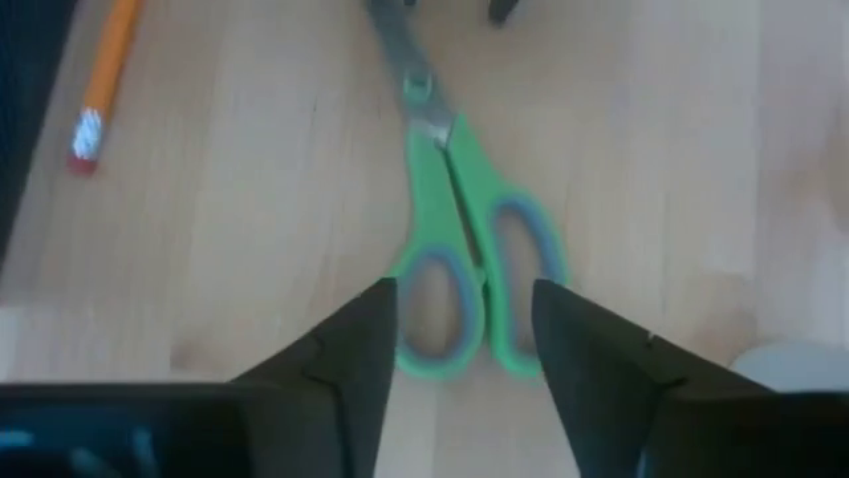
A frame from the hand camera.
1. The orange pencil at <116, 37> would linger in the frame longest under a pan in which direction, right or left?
left
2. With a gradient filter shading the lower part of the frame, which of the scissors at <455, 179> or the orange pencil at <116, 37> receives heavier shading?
the scissors
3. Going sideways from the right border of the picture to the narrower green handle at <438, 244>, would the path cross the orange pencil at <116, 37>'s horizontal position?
no
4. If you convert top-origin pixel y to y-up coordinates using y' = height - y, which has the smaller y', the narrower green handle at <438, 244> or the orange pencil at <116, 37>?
the narrower green handle
